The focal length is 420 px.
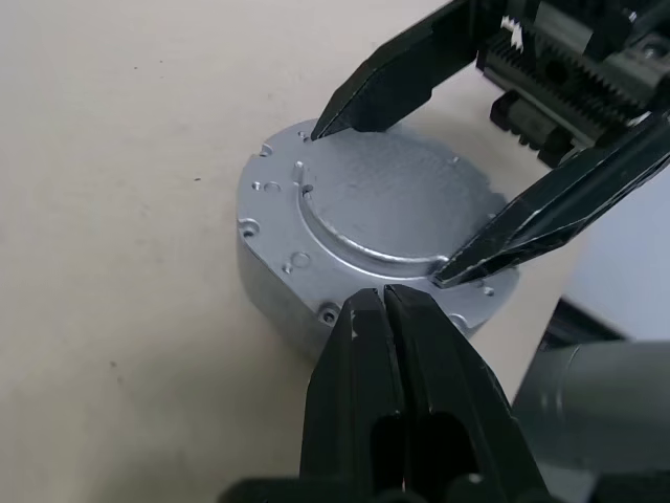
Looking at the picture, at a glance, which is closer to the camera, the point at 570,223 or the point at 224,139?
the point at 570,223

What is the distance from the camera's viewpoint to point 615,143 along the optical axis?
0.10 meters

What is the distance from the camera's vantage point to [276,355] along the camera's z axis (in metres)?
0.13

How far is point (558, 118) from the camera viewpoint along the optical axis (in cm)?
13.6

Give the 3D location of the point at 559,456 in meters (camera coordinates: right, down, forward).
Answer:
(0.168, 0.152, 0.309)

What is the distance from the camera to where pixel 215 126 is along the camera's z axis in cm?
18.8

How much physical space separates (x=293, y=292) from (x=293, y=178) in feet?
0.13

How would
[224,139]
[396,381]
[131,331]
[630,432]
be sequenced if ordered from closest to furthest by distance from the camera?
[396,381] → [131,331] → [224,139] → [630,432]

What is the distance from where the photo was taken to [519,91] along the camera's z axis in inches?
5.70

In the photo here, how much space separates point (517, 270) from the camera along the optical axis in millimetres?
119

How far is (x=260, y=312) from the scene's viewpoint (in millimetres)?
134

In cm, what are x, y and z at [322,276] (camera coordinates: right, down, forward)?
(-0.3, 0.6, 10.8)

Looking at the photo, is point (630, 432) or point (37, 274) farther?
point (630, 432)

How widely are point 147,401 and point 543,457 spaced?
1.053 ft

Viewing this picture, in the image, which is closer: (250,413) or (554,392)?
(250,413)

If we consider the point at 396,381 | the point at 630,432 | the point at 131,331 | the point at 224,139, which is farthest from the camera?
the point at 630,432

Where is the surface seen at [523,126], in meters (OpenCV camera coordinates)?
(0.068, -0.046, 0.148)

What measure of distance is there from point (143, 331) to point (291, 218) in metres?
0.06

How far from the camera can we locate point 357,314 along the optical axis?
7.9cm

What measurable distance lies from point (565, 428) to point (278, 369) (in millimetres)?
273

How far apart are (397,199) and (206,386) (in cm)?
7.7

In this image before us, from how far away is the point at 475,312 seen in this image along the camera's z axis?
0.358 feet

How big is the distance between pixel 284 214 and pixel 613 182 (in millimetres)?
85
